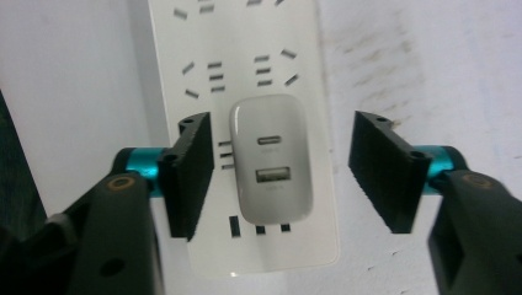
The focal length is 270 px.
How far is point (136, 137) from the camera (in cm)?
17.8
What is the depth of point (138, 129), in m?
0.177
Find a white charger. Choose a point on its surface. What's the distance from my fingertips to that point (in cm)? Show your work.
Where the fingertips would meet: pixel (281, 162), depth ≈ 11.2 cm
White charger: pixel (271, 159), depth ≈ 14.2 cm
Ahead = object depth - fingertip depth = 14.2 - 11.2 = 3.0 cm
Right of the fingertips ≈ -0.3 cm
Down from the fingertips ≈ 0.0 cm
Total distance = √(ahead² + right² + down²) = √(3.0² + (-0.3)² + 0.0²) = 3.0 cm
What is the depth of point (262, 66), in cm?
14.1
